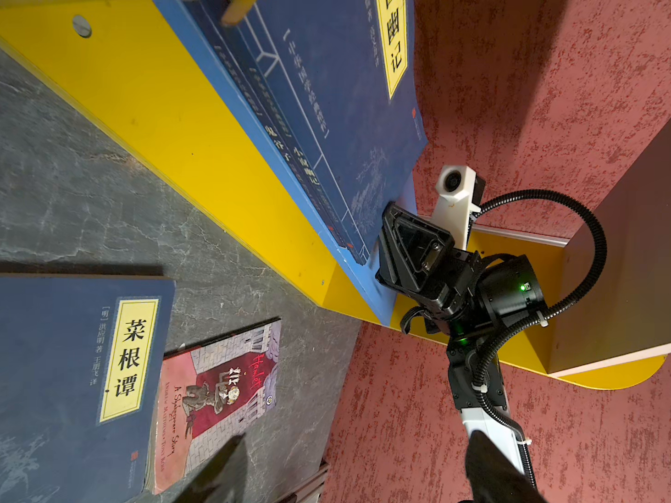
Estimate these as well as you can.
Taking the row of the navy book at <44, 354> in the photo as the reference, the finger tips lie below it.
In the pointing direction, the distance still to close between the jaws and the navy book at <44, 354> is 9.8 centimetres.
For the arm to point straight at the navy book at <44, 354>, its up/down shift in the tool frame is 4.5 centimetres down.
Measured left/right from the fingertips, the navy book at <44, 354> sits 20.0 centimetres to the left.
